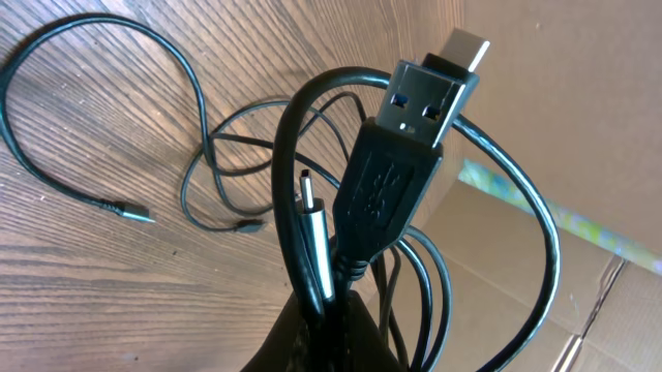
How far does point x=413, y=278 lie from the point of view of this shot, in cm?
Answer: Roughly 89.9 cm.
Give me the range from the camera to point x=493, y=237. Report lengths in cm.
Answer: Roughly 87.6 cm.
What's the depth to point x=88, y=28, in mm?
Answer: Roughly 194 mm.
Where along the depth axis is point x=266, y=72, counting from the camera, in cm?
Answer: Roughly 30.3 cm.
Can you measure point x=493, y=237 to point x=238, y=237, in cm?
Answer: Roughly 72.8 cm.
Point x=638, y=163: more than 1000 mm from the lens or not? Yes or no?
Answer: No.
